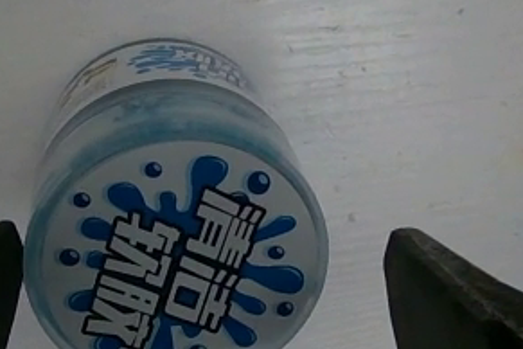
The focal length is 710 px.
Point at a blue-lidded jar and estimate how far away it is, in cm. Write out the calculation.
Position in the image: (177, 252)
Edges: (27, 287), (292, 154)
Apparent size = √((292 − 27)² + (287 − 154)²) = 297 px
Physical size ≈ 6.0 cm
Depth = focal length × physical size / apparent size = 710 × 6.0 / 297 = 14.3 cm
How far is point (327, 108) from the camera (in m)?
0.212
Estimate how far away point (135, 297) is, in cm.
14.7
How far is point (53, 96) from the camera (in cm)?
19.9
